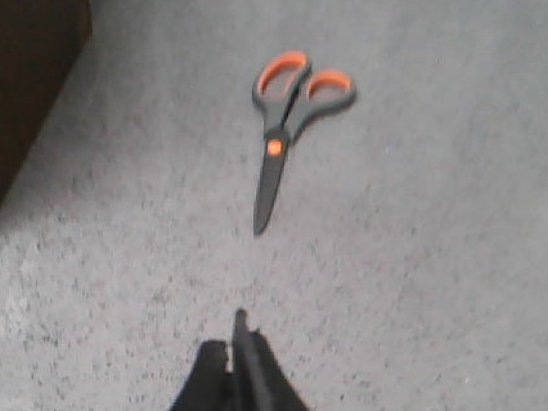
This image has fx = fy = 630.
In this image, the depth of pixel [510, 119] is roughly 508 mm.
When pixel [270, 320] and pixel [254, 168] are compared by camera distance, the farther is pixel [254, 168].
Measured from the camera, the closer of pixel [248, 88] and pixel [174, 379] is pixel [174, 379].
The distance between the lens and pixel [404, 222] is 418 mm.
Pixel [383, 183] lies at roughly 443 mm from the camera.
